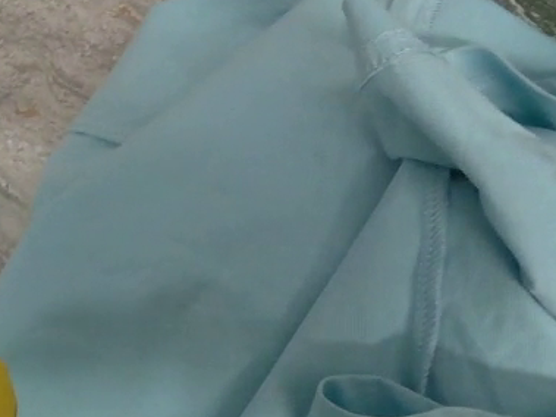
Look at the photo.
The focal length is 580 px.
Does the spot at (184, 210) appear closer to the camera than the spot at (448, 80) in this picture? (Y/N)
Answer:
N
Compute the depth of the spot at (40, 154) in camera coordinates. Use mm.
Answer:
The spot at (40, 154) is at a depth of 228 mm.
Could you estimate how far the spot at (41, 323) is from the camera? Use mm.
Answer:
The distance from the camera to the spot at (41, 323) is 164 mm.
